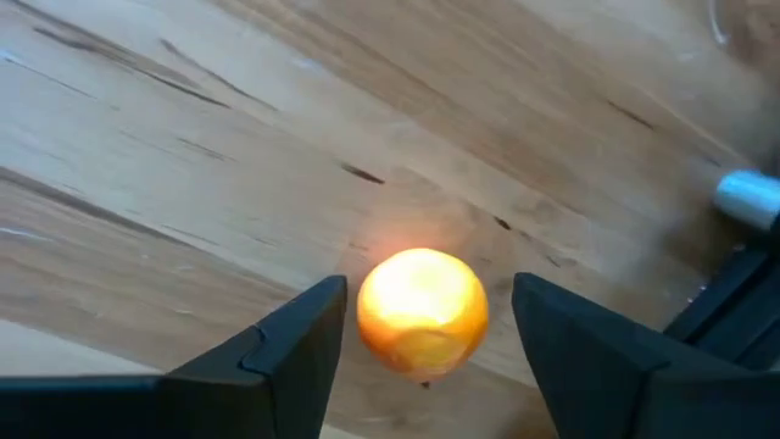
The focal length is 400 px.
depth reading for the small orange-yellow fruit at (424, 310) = 3.6 inches
